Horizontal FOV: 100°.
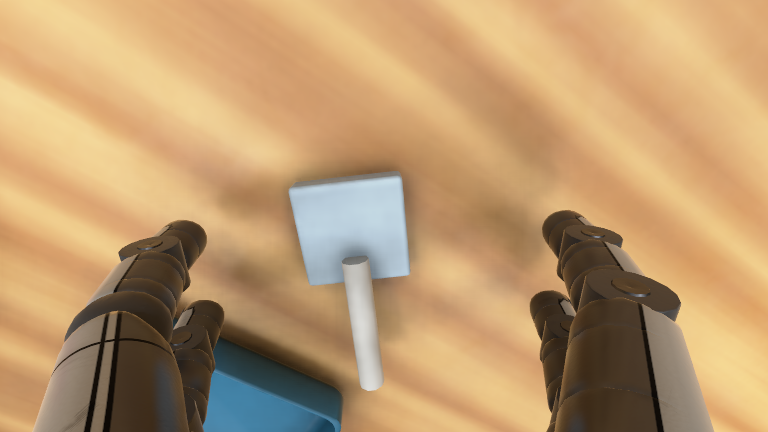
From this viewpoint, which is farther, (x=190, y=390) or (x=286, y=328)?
(x=286, y=328)

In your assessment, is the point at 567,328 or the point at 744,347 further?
the point at 744,347

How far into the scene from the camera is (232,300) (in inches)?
6.50

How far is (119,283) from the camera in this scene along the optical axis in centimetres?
7.9

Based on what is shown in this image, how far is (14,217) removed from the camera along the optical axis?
14.7 centimetres

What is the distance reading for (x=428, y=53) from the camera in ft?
0.417

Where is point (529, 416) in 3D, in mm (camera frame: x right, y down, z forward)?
(90, 124, 200)

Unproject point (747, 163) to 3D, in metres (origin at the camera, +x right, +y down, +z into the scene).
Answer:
(0.165, -0.024, 0.146)

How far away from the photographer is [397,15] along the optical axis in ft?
0.401

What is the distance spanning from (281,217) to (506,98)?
4.39 inches

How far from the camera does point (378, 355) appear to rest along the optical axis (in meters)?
0.148

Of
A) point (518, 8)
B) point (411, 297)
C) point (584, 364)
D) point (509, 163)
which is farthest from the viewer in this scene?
point (411, 297)

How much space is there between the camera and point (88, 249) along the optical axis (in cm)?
15.3

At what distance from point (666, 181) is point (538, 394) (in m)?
0.136

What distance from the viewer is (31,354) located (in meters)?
0.174

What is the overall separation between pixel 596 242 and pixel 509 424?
0.536ft

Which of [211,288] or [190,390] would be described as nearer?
[190,390]

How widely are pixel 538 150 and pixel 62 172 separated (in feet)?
0.683

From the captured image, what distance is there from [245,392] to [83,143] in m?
0.147

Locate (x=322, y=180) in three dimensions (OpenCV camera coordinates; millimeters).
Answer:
(-27, -15, 139)

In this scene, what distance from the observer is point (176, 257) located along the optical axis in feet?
0.333

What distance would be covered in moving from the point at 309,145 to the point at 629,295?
0.392 feet

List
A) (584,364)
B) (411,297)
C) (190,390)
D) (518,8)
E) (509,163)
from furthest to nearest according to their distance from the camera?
(411,297) → (509,163) → (518,8) → (190,390) → (584,364)
